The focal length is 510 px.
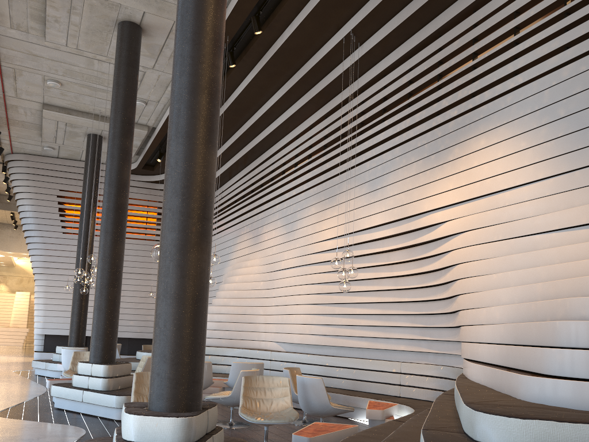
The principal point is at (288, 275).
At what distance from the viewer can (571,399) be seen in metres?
2.96

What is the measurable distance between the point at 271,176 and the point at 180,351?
8308mm

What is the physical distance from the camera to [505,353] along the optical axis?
4.10 meters

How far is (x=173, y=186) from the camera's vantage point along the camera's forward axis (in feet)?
11.8

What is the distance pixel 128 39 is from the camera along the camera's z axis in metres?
7.90

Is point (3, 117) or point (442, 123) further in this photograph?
point (3, 117)

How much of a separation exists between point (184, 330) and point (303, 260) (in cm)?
599

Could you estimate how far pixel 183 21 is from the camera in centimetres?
375

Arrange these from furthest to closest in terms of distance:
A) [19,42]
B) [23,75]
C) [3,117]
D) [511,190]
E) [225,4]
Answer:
1. [3,117]
2. [23,75]
3. [19,42]
4. [511,190]
5. [225,4]

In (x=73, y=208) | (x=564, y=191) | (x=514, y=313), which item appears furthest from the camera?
(x=73, y=208)

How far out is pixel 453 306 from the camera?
20.3ft

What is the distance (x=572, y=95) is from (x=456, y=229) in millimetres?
1787

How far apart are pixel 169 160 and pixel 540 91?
3.82m

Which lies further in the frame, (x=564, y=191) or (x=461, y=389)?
(x=564, y=191)

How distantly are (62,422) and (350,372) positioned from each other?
435 cm

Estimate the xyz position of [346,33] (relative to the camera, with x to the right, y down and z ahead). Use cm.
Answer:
(84, -350, 731)

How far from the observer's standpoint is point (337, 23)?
737cm

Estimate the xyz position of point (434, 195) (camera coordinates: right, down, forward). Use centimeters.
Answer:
(182, -100, 633)

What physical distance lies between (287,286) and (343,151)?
2.90m

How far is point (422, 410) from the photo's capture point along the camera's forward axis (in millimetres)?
6427

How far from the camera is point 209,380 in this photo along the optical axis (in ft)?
26.8

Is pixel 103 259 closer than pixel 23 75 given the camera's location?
Yes

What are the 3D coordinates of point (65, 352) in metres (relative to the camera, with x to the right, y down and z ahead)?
(-4.50, 1.54, 10.23)
